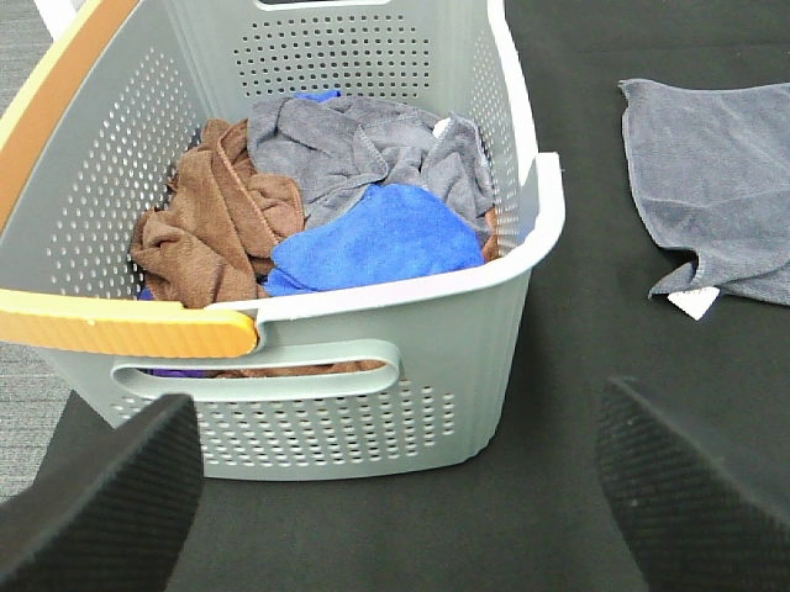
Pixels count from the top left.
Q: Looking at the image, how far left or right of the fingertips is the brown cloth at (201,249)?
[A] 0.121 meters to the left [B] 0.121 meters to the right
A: [A] 0.121 meters to the left
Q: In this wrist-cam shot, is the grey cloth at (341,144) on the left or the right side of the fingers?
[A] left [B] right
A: [A] left
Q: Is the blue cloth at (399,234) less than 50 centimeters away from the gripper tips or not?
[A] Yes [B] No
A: [A] Yes
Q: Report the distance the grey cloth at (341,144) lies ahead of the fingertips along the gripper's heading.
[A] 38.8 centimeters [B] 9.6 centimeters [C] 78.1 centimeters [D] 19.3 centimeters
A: [A] 38.8 centimeters
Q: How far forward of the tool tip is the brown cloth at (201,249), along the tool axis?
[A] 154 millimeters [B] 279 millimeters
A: [B] 279 millimeters
